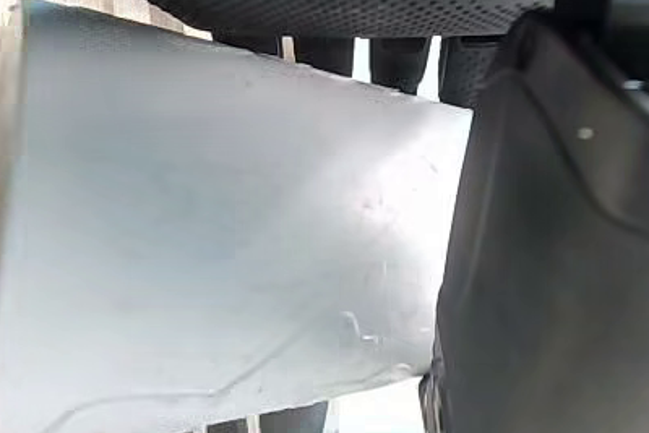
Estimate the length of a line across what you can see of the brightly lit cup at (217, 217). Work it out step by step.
Real size ≈ 5.7 cm
Endpoints: (180, 431), (245, 56)
Size in pixels = √((245 − 180)² + (431 − 56)²) = 381 px
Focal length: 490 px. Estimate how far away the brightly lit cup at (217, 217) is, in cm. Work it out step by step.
Distance from the camera = focal length × real size / size in pixels = 490 × 5.7 / 381 = 7.3 cm
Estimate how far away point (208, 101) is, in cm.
7.3
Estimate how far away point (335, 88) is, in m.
0.08
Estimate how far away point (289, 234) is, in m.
0.07
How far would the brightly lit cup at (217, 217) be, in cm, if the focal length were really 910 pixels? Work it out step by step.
Distance from the camera = focal length × real size / size in pixels = 910 × 5.7 / 381 = 13.6 cm
